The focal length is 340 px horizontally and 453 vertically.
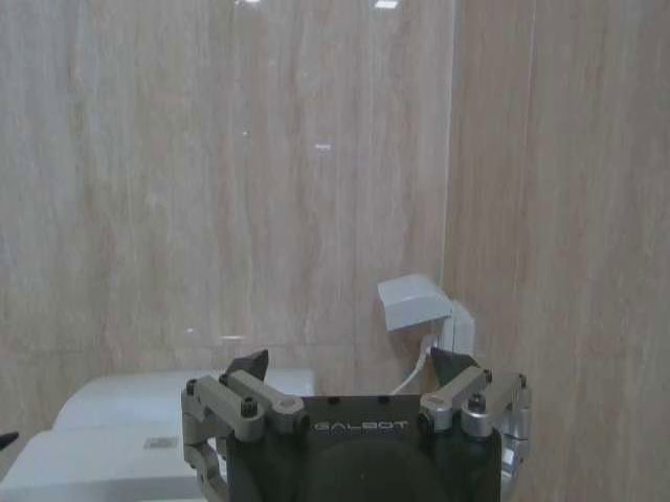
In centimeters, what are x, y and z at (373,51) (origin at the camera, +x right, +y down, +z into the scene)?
(6.9, -29.3, 65.4)

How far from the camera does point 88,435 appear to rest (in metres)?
0.487

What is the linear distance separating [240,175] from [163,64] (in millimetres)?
204

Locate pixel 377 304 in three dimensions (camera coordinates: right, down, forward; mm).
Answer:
(84, 78, 715)

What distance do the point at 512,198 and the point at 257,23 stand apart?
0.502 metres

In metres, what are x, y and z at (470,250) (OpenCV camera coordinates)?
(0.236, -0.006, 0.605)

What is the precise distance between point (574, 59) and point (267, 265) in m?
0.544

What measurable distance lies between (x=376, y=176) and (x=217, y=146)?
1.024ft

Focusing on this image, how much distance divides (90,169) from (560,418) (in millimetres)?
822

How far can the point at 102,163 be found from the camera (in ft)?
2.128

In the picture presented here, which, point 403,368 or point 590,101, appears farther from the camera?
point 403,368

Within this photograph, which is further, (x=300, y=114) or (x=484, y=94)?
(x=300, y=114)

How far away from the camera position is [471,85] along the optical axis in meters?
0.605

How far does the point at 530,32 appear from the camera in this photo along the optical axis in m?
0.459

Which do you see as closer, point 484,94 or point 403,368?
point 484,94

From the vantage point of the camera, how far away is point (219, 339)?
70.5 cm

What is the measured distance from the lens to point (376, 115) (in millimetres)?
668

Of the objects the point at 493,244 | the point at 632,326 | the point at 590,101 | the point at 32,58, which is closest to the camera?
the point at 632,326

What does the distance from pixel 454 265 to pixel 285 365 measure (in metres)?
0.380

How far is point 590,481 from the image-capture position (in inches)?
14.01

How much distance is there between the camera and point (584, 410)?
14.36 inches

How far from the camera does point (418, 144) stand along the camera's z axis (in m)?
0.680

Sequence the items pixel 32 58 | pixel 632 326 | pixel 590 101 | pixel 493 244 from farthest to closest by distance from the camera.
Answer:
pixel 32 58
pixel 493 244
pixel 590 101
pixel 632 326
